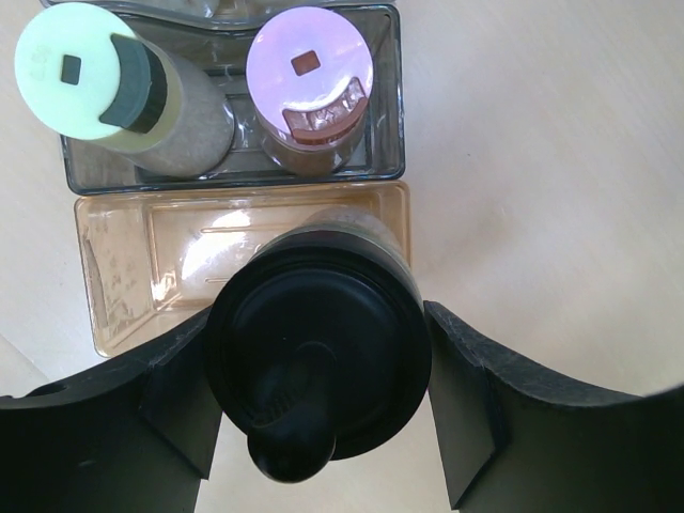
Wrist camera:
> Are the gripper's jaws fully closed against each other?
No, the jaws are apart, with a container between them.
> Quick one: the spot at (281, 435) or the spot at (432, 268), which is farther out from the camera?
spot at (432, 268)
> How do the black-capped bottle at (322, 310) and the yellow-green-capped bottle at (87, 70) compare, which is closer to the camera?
black-capped bottle
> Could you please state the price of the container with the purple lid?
The price of that container cannot be determined from the photo.
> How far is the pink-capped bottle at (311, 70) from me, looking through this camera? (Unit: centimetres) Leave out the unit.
14.9
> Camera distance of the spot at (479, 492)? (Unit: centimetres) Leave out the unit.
8.5
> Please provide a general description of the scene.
Several lidded containers and two translucent trays, one dark grey and one amber, rest on a pale surface. Two containers with light green and purple lids are in the grey tray, while a container with a black lid is positioned between the dark jaws of a gripper over the amber tray.
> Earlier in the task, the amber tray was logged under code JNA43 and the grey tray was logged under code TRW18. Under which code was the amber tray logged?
The amber tray was logged under code JNA43.
